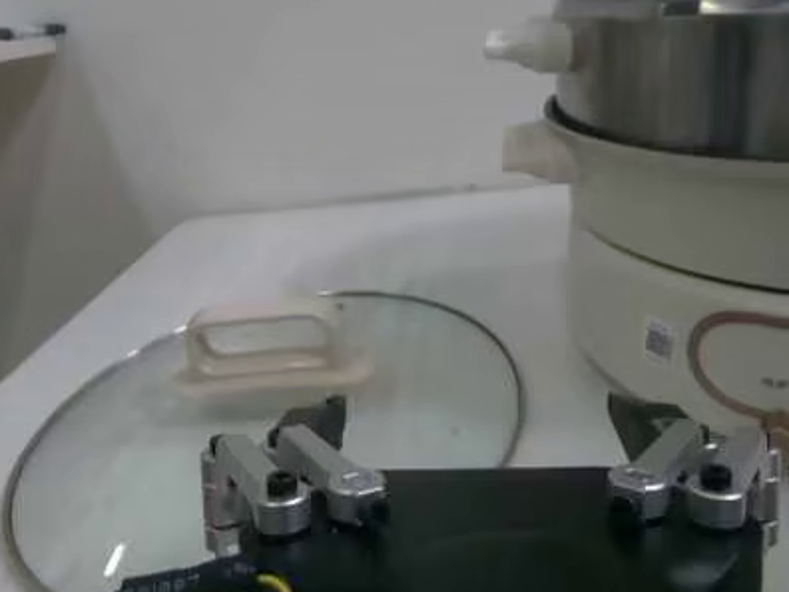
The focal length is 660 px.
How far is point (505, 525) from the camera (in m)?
0.15
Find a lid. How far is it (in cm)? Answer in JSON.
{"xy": [104, 503], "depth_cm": 32.5}
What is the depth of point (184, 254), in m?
0.64
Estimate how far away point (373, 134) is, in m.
0.72
